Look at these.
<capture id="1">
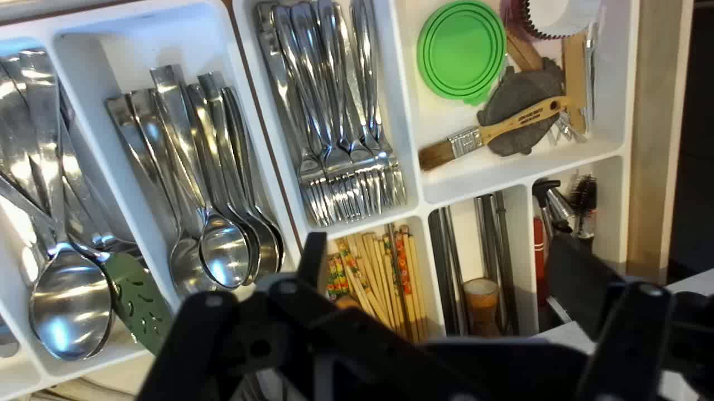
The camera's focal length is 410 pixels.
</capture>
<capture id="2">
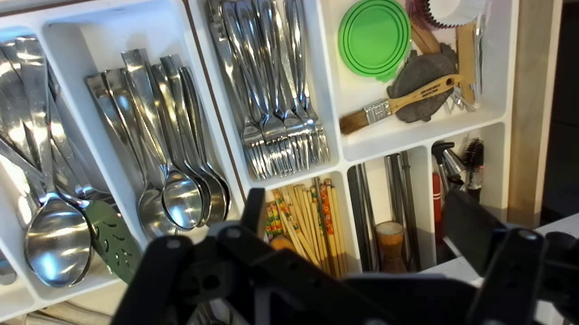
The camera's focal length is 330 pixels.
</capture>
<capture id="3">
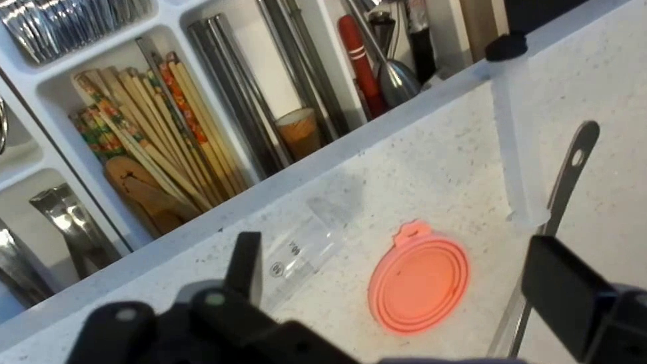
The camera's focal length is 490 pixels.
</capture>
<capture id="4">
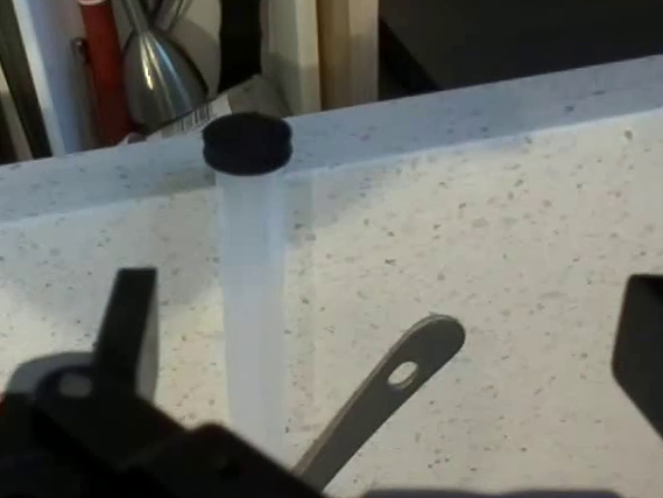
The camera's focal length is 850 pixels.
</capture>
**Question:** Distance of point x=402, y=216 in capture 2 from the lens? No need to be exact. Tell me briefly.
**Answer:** 50cm from the camera.

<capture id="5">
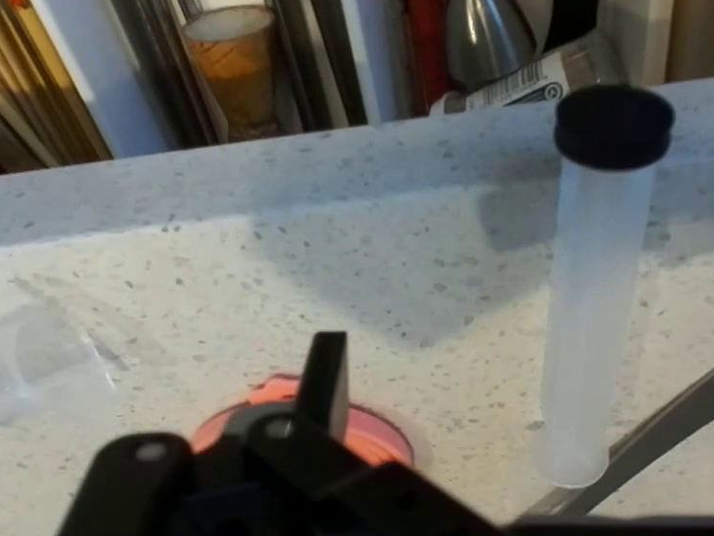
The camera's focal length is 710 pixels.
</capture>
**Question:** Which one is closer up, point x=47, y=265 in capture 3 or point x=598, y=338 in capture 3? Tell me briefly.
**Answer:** Point x=598, y=338 in capture 3 is closest.

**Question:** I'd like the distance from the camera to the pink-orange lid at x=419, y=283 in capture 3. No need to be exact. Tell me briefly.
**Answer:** It's roughly 40cm from the lens.

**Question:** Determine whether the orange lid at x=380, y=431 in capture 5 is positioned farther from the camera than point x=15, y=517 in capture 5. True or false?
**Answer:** false

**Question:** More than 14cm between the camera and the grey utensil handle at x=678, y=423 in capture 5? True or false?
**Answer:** true

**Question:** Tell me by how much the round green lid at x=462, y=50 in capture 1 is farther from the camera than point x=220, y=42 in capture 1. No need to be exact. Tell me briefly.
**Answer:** Approximately 5cm.

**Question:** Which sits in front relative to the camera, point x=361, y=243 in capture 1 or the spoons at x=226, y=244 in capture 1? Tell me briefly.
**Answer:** Should be the spoons at x=226, y=244 in capture 1.

